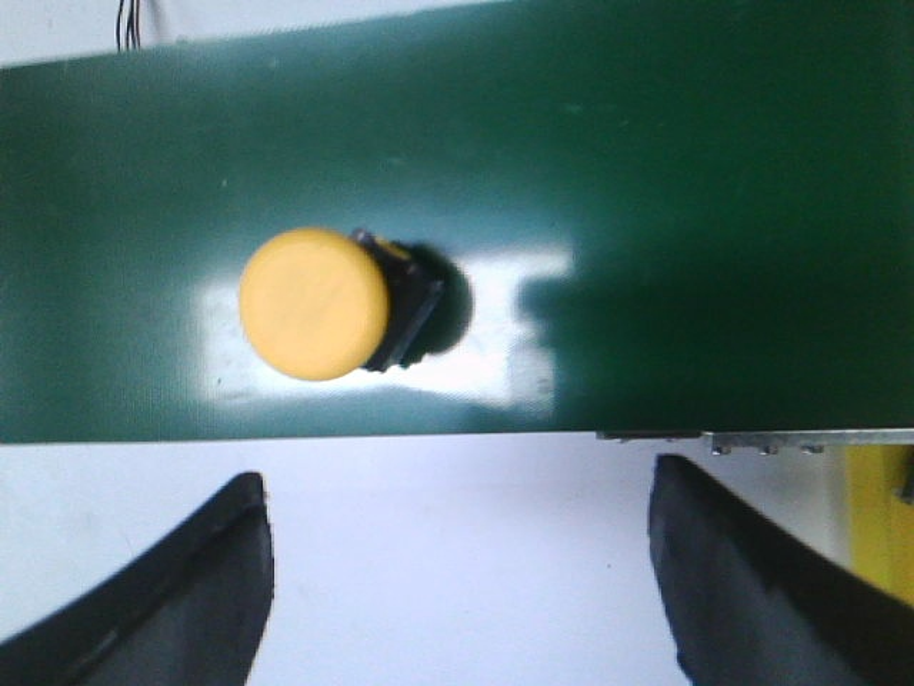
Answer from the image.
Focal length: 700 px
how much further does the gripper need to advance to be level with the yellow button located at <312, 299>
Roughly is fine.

Estimated 7 cm.

